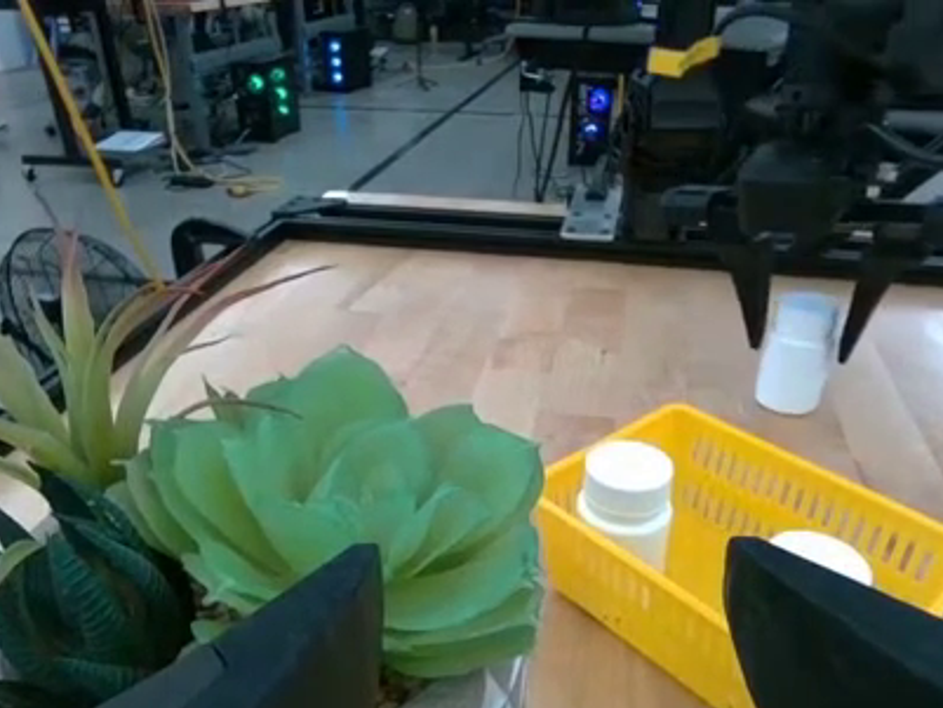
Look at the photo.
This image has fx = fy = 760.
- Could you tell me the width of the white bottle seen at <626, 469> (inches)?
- Just about 1.5in.
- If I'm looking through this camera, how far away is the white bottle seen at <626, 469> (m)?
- I'd estimate 0.311m.
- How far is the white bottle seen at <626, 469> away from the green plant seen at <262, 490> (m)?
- approx 0.183m
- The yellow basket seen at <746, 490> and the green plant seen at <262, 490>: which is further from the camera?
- I'd go with the yellow basket.
